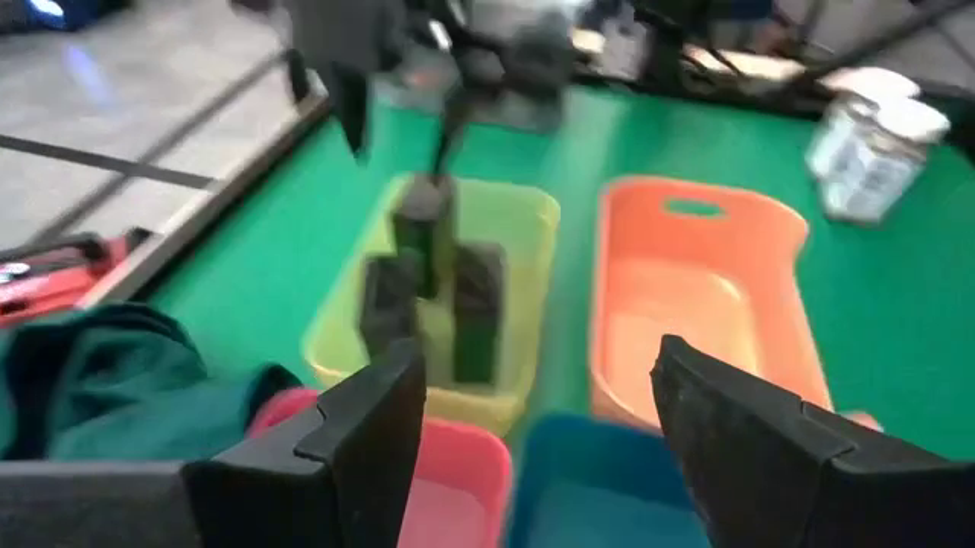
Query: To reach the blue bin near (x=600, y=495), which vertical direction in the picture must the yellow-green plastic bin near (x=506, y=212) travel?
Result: down
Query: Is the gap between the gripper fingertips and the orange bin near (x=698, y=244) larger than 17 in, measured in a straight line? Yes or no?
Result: no
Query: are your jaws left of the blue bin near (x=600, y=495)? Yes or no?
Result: yes
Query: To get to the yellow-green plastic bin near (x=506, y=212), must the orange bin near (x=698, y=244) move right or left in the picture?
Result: left
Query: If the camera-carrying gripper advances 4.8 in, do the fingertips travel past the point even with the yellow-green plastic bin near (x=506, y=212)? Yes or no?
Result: no
